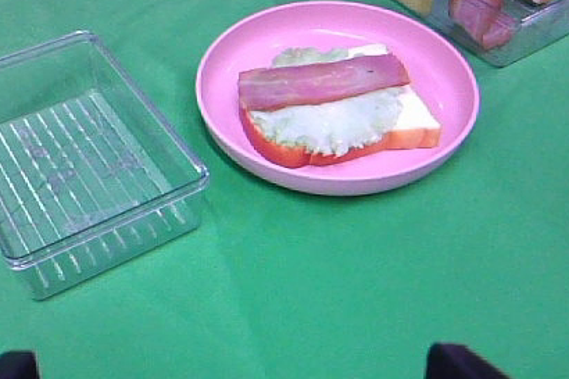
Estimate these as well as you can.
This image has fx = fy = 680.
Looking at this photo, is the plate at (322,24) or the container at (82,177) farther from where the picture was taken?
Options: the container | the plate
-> the plate
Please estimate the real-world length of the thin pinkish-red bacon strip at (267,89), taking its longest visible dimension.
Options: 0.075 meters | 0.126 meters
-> 0.126 meters
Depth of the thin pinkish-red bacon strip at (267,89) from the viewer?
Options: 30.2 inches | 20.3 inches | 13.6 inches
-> 20.3 inches
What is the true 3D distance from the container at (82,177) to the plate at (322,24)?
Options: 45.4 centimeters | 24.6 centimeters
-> 24.6 centimeters
